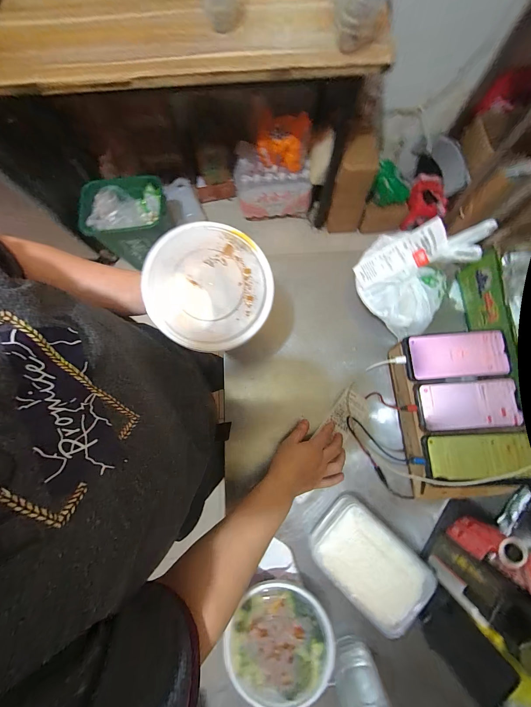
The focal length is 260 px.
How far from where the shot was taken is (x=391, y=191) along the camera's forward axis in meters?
1.155

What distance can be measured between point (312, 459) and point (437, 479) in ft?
0.604

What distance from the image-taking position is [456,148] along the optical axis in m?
1.066

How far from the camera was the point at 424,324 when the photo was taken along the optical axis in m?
0.486

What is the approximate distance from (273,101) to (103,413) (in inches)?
50.11

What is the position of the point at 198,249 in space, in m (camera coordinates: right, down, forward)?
(-0.085, -0.133, 0.338)

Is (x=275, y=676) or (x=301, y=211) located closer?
(x=275, y=676)

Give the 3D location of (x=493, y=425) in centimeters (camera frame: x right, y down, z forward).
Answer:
(34.8, 11.1, 40.5)

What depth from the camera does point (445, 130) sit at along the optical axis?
1.038 m

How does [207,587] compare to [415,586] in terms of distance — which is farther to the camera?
[415,586]

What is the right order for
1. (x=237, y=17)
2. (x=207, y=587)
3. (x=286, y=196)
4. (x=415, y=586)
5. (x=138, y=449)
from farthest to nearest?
(x=286, y=196) → (x=237, y=17) → (x=415, y=586) → (x=207, y=587) → (x=138, y=449)

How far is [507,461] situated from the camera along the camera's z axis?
39.7 centimetres

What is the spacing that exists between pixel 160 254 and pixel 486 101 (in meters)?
1.509

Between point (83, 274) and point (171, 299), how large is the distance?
0.142m

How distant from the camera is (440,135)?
1052 millimetres

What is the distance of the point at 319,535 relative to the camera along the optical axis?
42.4 centimetres

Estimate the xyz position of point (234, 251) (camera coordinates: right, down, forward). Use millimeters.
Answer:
(-41, -132, 343)

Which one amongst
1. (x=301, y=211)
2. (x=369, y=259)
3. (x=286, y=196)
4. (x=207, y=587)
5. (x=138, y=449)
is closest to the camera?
(x=138, y=449)

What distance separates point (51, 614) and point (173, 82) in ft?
3.539

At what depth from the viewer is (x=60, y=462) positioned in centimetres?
18.5

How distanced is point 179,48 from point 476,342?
1.048 meters

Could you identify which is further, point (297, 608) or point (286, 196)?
point (286, 196)

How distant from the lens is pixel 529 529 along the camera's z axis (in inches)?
18.04
